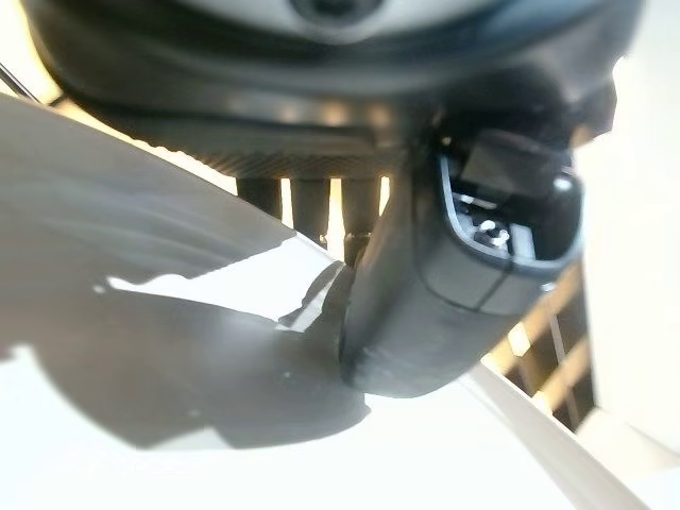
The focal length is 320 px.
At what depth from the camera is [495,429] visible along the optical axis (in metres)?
0.11

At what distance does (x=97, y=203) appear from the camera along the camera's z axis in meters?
0.11

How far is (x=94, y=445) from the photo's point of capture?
0.07m

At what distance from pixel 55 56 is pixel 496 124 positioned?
70 mm

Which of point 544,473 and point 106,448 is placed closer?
point 106,448

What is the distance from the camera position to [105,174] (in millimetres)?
110

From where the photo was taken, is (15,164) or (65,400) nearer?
(65,400)

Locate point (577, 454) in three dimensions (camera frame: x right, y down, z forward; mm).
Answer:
(89, 74, 127)

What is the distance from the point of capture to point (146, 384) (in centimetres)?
8.5

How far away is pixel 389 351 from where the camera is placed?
0.07 m

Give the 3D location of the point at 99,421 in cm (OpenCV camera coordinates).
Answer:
(-5.7, 3.5, 7.3)

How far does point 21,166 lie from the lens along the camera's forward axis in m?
0.10

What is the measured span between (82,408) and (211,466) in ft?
0.11

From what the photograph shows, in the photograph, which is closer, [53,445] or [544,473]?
[53,445]

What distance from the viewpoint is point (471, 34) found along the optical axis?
41mm

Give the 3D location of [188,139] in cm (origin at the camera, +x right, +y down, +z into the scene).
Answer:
(-3.3, -2.5, 6.5)

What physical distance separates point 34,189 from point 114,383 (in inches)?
2.71

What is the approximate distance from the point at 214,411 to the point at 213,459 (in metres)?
0.01

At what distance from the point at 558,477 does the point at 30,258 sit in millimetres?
187

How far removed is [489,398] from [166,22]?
13.4 cm

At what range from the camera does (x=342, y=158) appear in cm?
7.0
